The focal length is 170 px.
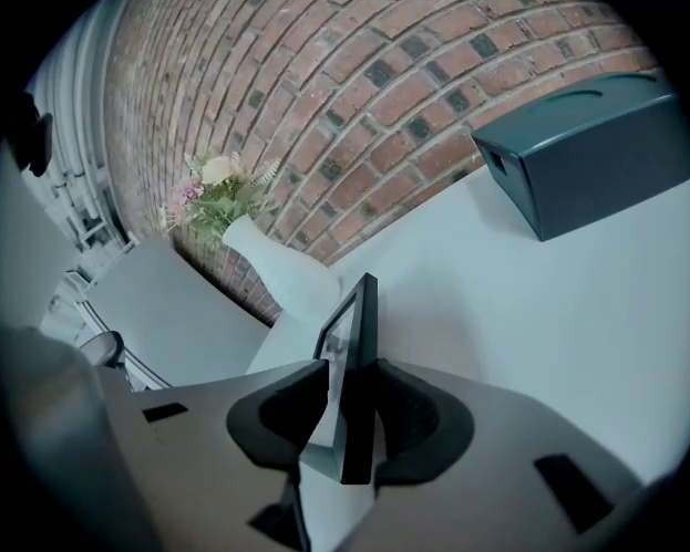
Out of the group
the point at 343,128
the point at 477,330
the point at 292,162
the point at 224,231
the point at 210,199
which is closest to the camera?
the point at 477,330

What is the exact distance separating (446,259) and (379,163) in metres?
0.235

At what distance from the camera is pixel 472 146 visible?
207mm

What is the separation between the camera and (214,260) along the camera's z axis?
70.4 cm

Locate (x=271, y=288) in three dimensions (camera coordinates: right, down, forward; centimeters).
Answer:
(-11.7, 2.0, 25.7)

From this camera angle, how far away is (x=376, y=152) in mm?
270

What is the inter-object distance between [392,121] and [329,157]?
0.139 metres

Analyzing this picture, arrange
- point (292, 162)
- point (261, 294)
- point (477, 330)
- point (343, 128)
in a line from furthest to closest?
point (261, 294) → point (292, 162) → point (343, 128) → point (477, 330)

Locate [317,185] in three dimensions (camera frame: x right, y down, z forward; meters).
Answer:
(-0.062, -0.202, 0.346)

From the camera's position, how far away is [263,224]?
467mm

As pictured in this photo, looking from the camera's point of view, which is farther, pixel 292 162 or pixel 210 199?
pixel 292 162

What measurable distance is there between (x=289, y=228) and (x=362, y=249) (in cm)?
22.1

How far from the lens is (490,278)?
0.111 metres

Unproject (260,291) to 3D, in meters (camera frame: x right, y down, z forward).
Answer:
(-0.400, 0.074, 0.754)

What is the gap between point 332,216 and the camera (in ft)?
1.279

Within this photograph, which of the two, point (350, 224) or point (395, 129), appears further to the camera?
point (350, 224)

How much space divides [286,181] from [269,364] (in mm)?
426

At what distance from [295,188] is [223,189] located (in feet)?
0.691

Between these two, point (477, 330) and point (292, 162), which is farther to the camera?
point (292, 162)

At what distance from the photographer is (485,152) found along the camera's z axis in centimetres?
12.6

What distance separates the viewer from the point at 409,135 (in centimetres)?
23.3

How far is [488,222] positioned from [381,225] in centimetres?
24.6

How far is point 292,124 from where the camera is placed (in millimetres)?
264
